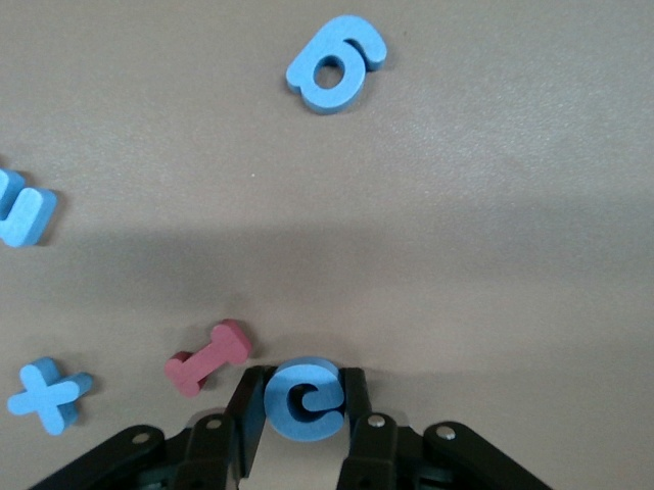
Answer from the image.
Q1. Find out if the surface at (526, 107) is farther than 2 in from the camera
(Y/N)
A1. Y

Q2. How far into the scene is the surface at (191, 52), counting from the camera (inches)?
A2. 5.7

Q3. Determine the distance from the surface at (504, 304) to the surface at (477, 43). Give it in inches.
A3. 3.8

Q4. Estimate the camera's range to the surface at (553, 204). Give it in inches.
A4. 5.8

Q5. Report the depth value at the surface at (118, 15). Give it in inches.
A5. 5.7

Q6. Distance, the surface at (118, 15) to the surface at (553, 204) (inches)?
A6. 6.9

Q7. Estimate the distance between the camera and the surface at (477, 43). Give it in inches.
A7. 5.6

Q8. Tell me the distance from the viewpoint to the surface at (504, 304). Give it in inches.
A8. 6.0

